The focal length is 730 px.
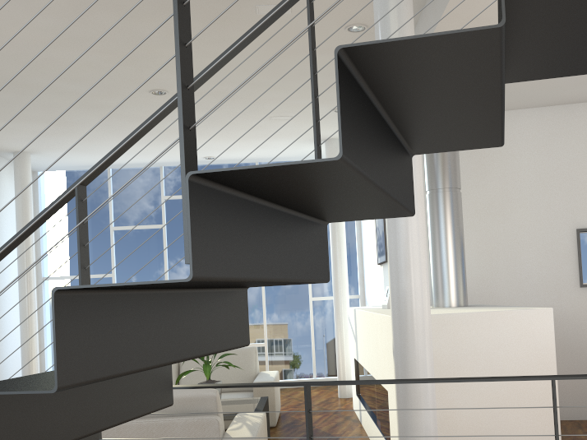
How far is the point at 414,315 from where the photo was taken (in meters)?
2.60

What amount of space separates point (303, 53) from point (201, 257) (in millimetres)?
3417

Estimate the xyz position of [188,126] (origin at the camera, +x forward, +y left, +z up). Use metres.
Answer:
(1.18, 0.17, 0.15)

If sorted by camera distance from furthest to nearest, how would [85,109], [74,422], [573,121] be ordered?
1. [85,109]
2. [573,121]
3. [74,422]

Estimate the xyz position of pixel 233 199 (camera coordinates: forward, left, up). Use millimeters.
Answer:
(1334, 109, 37)

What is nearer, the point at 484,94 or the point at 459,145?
the point at 484,94

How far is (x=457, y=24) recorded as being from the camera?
347cm

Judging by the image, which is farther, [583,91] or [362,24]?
[583,91]

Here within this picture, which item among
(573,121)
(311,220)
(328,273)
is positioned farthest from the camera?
(573,121)

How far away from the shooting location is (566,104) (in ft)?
16.6

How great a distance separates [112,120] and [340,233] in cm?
225

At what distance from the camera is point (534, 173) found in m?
5.09

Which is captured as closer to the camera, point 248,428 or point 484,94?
point 484,94

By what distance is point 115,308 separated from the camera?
1382 millimetres

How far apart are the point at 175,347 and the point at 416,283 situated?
1.23m

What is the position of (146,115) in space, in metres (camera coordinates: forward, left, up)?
(5.73, 1.12, 0.80)

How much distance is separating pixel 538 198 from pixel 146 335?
4.13 m

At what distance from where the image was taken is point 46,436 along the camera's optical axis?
1.54m

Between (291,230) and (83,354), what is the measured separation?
59cm

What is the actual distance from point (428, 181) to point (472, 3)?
1.43 meters

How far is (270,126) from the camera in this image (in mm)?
6245

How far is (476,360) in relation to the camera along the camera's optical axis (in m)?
3.29

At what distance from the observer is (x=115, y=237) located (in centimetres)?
781
